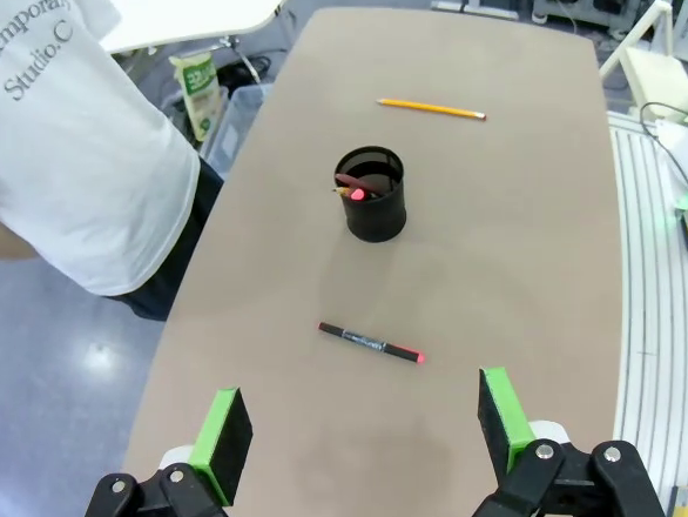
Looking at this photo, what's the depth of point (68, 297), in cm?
approximately 179.8 centimetres

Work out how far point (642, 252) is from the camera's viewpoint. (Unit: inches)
approximately 24.9 inches

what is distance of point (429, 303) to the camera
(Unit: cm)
approximately 52.2 centimetres

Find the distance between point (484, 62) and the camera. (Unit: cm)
approximately 69.6 centimetres

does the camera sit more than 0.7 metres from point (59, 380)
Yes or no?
yes

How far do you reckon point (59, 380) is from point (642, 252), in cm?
approximately 218.3 centimetres

